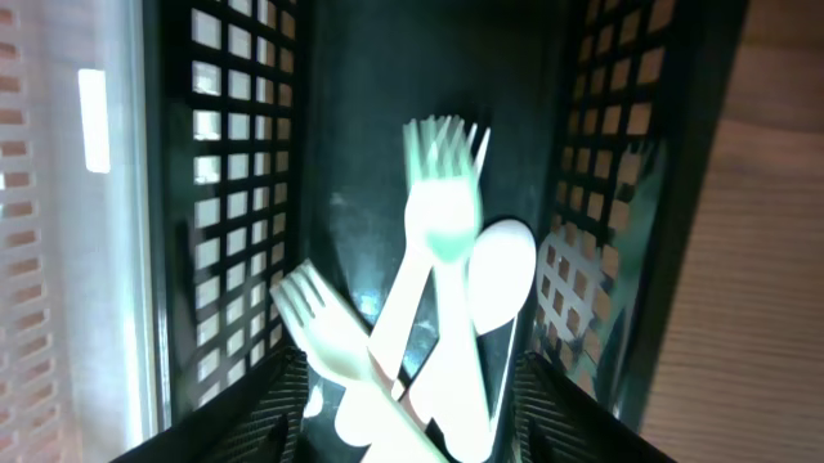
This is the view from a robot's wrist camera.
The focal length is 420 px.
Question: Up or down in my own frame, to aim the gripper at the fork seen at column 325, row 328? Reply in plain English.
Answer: In the tool frame, pointing straight at the fork seen at column 325, row 328 requires the gripper to move down.

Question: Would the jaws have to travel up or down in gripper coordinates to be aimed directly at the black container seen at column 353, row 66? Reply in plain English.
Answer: To aim directly at the black container seen at column 353, row 66, the end effector must shift, in its own frame, up.

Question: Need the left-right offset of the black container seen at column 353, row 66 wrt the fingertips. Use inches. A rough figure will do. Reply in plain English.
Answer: The side-to-side move that centers the gripper on the black container seen at column 353, row 66 is 1 inch left.

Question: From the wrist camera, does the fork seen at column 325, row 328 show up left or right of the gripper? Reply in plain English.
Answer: With the gripper as reference, the fork seen at column 325, row 328 sits to the left.

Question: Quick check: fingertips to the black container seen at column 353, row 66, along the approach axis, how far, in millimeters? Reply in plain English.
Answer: Along where the gripper points, the separation between its tips and the black container seen at column 353, row 66 is 110 millimeters.

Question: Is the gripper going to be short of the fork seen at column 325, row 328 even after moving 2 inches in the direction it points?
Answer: yes

